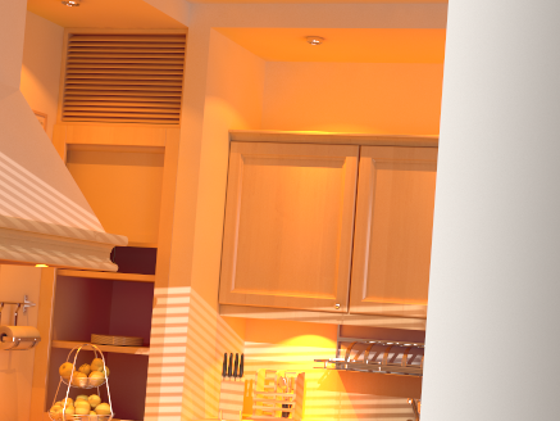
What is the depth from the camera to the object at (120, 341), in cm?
494.3
